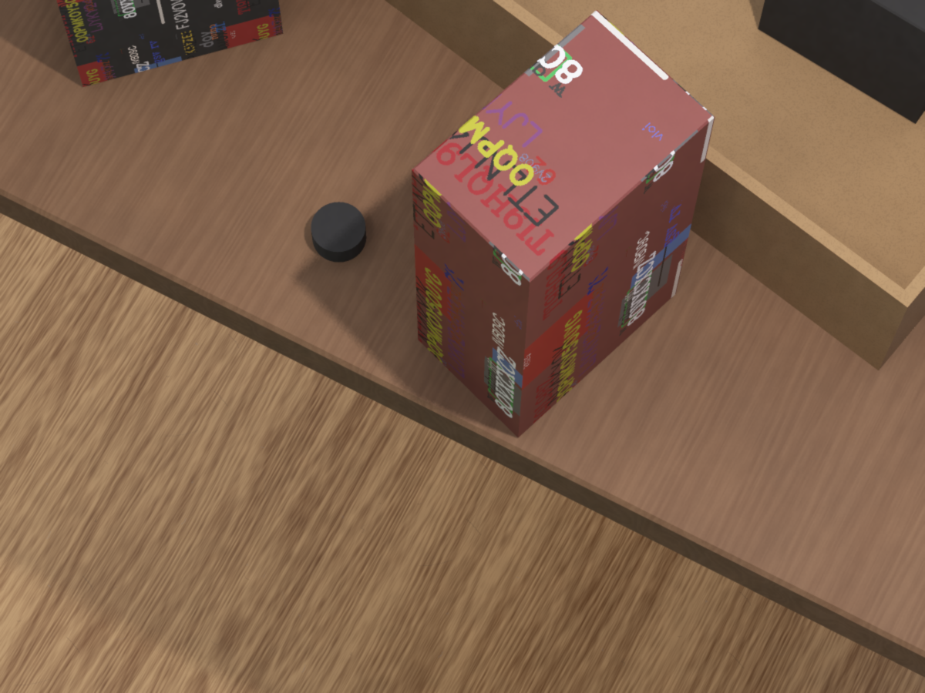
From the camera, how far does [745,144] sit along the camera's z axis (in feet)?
3.708

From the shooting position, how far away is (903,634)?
1.053m

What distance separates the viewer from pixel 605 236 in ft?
3.113

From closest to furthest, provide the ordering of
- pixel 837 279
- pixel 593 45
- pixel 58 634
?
1. pixel 593 45
2. pixel 837 279
3. pixel 58 634

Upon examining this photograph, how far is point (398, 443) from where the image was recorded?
6.189 ft

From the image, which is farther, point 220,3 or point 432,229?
point 220,3

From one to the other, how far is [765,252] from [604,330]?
0.082 meters

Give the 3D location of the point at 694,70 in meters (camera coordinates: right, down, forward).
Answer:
(0.106, -0.126, 1.144)

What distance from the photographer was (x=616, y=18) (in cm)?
115.3

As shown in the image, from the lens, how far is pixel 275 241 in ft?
3.661

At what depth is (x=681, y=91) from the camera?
0.944 meters

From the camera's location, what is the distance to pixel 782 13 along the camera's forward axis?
112.5 cm

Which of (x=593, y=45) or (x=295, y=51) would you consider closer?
(x=593, y=45)

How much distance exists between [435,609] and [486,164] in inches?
37.22

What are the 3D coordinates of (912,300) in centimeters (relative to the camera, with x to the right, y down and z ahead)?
(18.5, -1.9, 102.6)

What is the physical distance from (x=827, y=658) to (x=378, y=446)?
0.369 meters

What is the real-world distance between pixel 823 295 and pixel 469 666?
80.8 cm
